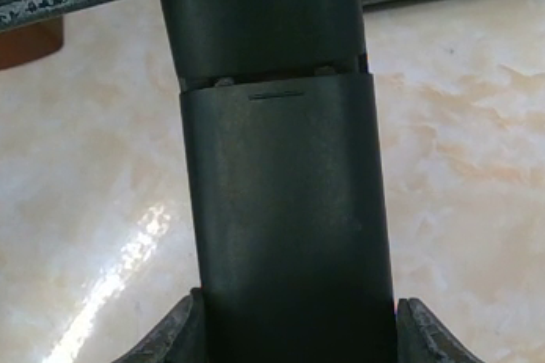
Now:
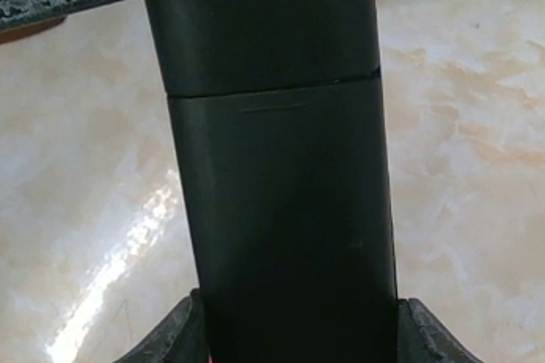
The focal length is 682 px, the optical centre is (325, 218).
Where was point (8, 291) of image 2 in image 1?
[6, 305]
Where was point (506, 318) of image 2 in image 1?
[483, 324]
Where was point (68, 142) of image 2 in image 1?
[64, 162]
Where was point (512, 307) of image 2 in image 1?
[489, 314]
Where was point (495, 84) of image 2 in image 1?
[469, 105]
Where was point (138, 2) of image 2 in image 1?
[133, 30]
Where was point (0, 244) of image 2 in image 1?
out of view
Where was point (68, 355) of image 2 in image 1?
out of view
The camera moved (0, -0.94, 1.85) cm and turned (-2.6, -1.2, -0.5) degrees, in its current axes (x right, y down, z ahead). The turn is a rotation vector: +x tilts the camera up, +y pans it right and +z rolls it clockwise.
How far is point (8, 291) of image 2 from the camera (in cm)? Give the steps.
Same point in image 1: (6, 305)
Lens distortion: small
Corrected for the turn = (6, 305) rotated by (2.6, 1.2, 0.5) degrees = (24, 270)
Disparity in y = 270 - 291 = -21 px
Pixels from centre = 270 - 218 = 52 px
Depth = (focal length * move down - pixels from centre * move ahead) / disparity = (682 * (-0.94) - 52 * 1.85) / (-21) = (-641.08 - 96.2) / (-21) = -737.28 / (-21) = 35.1 cm
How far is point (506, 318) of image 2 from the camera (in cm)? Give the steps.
Same point in image 1: (483, 324)
Lens distortion: small
Corrected for the turn = (483, 324) rotated by (2.6, 1.2, 0.5) degrees = (496, 294)
Disparity in y = 294 - 318 = -24 px
Pixels from centre = 294 - 218 = 76 px
Depth = (focal length * move down - pixels from centre * move ahead) / disparity = (682 * (-0.94) - 76 * 1.85) / (-24) = (-641.08 - 140.6) / (-24) = -781.68 / (-24) = 32.6 cm
